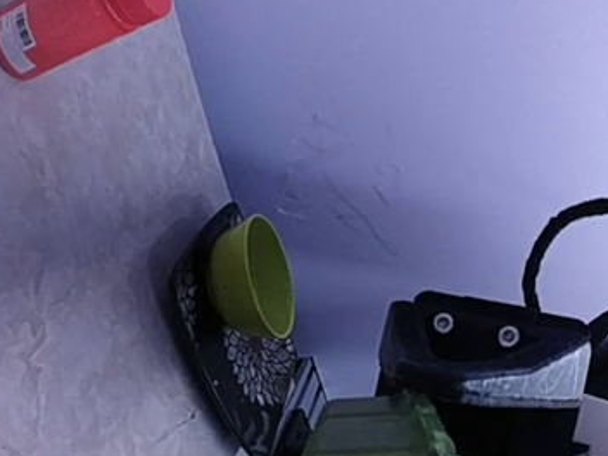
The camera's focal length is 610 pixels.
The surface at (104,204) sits 42 centimetres from the camera.
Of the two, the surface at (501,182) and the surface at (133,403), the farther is the surface at (501,182).
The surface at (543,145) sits 67 centimetres from the camera.
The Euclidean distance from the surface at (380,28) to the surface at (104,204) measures 40 centimetres.
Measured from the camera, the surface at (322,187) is 74 centimetres away.
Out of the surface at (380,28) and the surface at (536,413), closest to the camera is the surface at (536,413).
